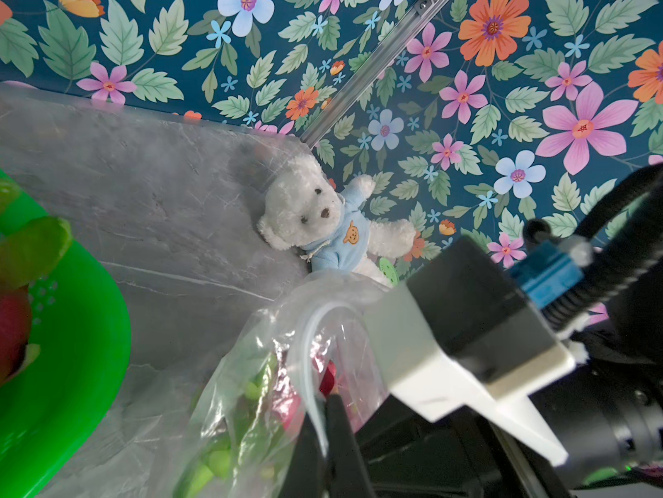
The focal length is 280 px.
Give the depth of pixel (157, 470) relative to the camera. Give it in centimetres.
22.2cm
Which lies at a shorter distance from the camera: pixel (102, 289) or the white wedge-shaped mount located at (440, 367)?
the white wedge-shaped mount located at (440, 367)
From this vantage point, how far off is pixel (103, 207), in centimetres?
28.9cm
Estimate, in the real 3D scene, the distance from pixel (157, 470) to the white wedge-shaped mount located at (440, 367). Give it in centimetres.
26.6cm
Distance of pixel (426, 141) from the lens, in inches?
25.6in
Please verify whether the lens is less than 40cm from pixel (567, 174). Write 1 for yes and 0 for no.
0
